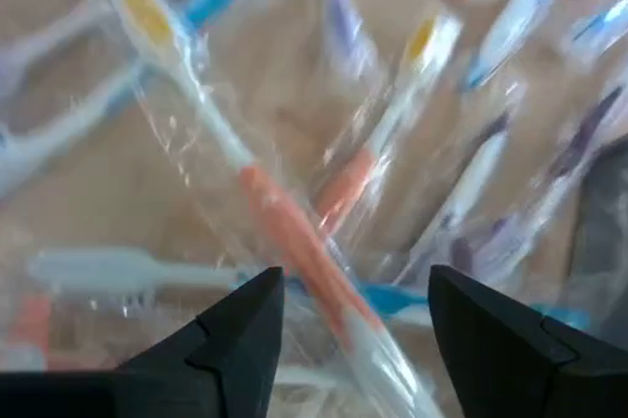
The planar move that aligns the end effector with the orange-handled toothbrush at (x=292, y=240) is 21 mm left and 8 mm up.
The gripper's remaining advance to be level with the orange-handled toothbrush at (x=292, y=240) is 12 mm.
